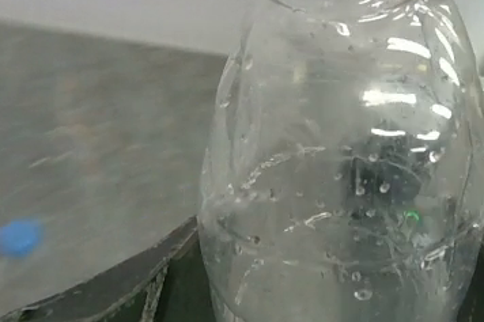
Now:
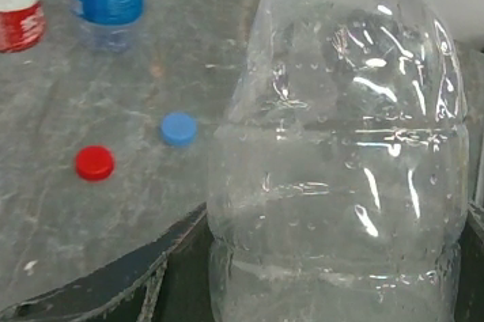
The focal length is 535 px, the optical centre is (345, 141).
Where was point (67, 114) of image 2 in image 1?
out of view
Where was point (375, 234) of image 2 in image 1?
moved
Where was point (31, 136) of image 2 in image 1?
out of view
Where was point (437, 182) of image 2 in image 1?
moved
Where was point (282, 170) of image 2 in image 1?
moved
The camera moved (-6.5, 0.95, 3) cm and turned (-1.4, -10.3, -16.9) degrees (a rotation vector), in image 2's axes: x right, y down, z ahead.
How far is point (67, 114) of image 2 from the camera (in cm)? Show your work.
Match in image 1: out of view, so can't triangulate
Estimated depth ≈ 49.3 cm
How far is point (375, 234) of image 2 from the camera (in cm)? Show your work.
Match in image 1: it moved, so can't triangulate
Estimated depth ≈ 9.6 cm
